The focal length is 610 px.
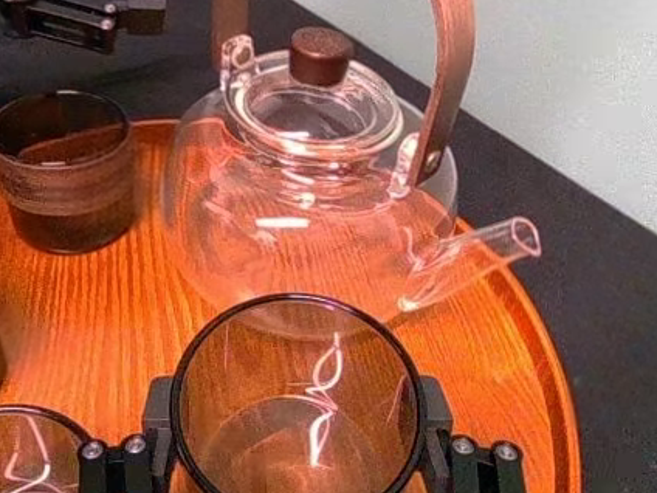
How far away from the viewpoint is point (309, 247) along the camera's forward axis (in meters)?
0.253

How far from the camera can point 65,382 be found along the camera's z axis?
0.256 meters

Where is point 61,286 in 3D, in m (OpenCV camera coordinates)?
(-0.133, 0.020, 0.293)

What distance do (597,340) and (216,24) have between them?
246mm

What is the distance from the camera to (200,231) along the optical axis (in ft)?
0.878

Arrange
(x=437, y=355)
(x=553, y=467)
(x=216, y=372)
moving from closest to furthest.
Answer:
1. (x=216, y=372)
2. (x=553, y=467)
3. (x=437, y=355)

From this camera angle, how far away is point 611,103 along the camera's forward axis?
39.3 cm

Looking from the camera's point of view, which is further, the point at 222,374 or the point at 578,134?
the point at 578,134

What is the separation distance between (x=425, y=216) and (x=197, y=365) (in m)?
0.124

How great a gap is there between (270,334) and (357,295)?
0.077 meters

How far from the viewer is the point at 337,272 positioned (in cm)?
25.8

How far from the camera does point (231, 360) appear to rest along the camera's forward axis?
0.190m

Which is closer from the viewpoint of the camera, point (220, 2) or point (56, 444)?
point (56, 444)

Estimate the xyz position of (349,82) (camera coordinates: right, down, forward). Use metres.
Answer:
(0.009, -0.073, 0.269)

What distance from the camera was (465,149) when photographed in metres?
0.439

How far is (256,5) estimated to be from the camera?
0.586 metres

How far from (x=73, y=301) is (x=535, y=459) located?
0.217 meters

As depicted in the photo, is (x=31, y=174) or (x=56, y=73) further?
(x=56, y=73)

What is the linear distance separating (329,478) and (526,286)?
190 millimetres

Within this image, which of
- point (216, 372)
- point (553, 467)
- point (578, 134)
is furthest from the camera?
point (578, 134)

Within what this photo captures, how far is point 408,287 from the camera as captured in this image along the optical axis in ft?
0.876

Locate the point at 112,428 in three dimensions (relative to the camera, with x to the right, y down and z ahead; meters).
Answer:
(-0.088, 0.074, 0.245)

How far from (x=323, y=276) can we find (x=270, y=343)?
6.7 cm
